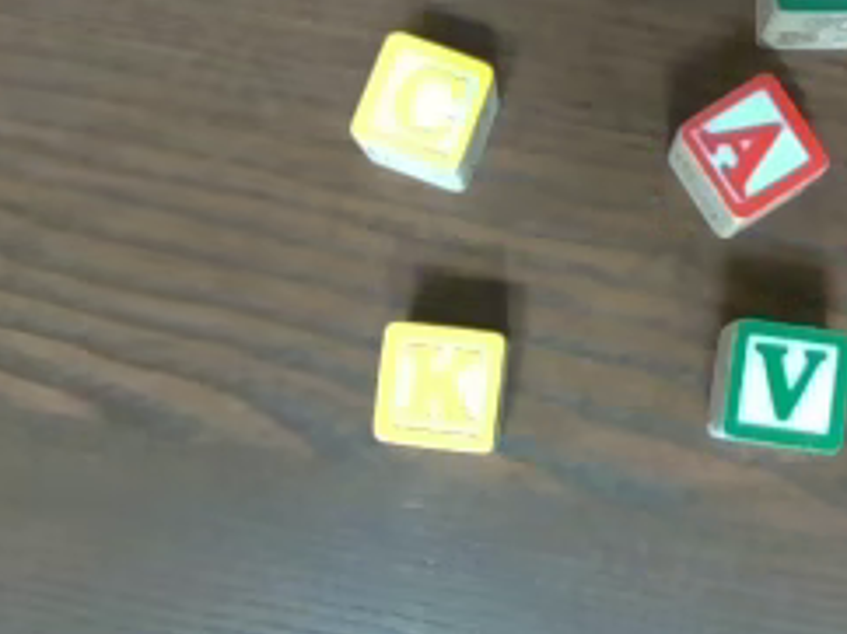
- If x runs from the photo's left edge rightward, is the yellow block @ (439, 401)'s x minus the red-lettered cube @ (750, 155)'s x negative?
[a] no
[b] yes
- b
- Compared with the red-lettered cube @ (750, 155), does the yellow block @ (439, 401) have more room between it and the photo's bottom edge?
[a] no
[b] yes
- a
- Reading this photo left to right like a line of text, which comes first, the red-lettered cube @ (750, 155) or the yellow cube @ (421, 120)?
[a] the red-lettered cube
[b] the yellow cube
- b
